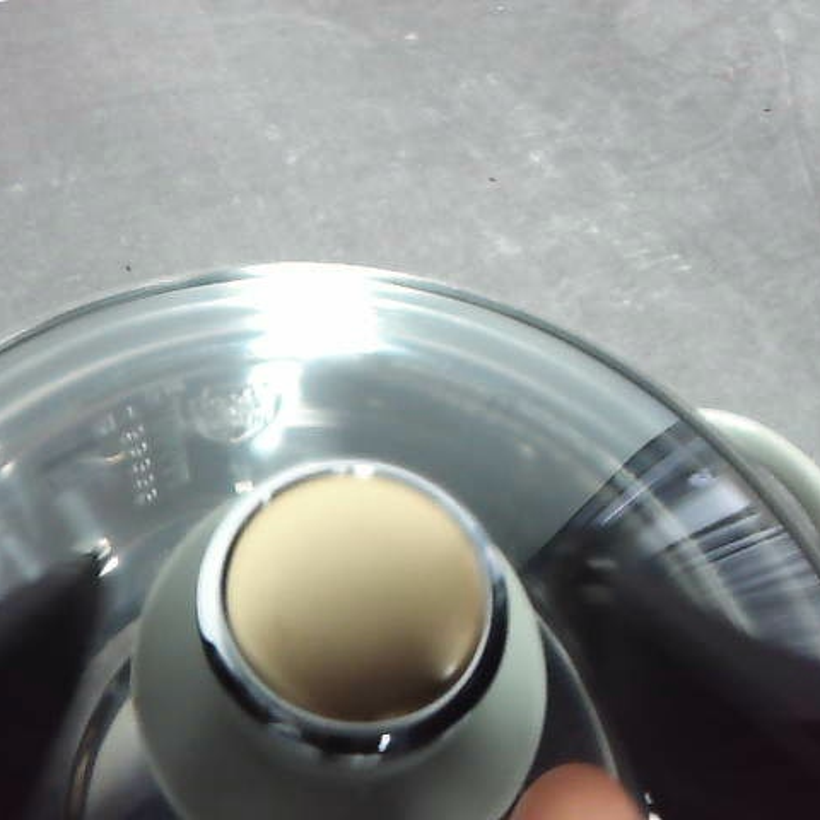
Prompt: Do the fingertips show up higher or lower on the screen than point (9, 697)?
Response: Higher.

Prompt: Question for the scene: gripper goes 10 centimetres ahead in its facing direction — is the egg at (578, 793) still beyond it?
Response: No.

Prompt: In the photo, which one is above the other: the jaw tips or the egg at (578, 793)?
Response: The jaw tips.

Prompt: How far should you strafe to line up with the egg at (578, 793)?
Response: 6.2 centimetres right.

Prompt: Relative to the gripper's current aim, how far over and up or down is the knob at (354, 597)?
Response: 0.2 centimetres right; 0.9 centimetres up.

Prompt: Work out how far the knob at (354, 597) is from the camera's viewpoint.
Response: Roughly 10.8 centimetres.

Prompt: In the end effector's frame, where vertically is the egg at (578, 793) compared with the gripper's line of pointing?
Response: 9.3 centimetres down.

